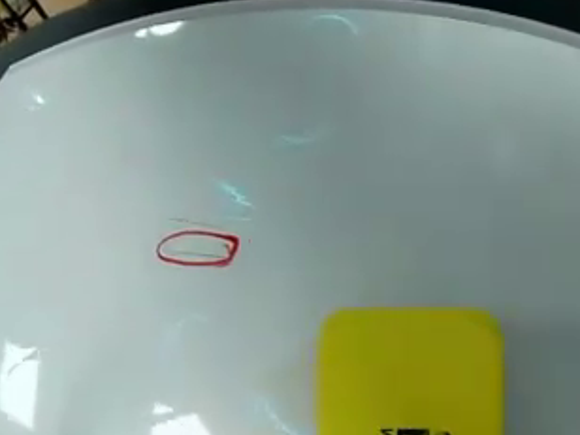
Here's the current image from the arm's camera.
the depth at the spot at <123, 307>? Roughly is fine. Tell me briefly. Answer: 16 centimeters or so.
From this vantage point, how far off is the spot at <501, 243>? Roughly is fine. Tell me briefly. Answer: 12 centimeters, roughly.
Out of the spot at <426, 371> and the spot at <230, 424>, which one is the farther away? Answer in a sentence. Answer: The farther one is the spot at <230, 424>.
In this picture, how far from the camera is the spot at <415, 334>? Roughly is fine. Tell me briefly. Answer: About 9 centimeters from the camera.
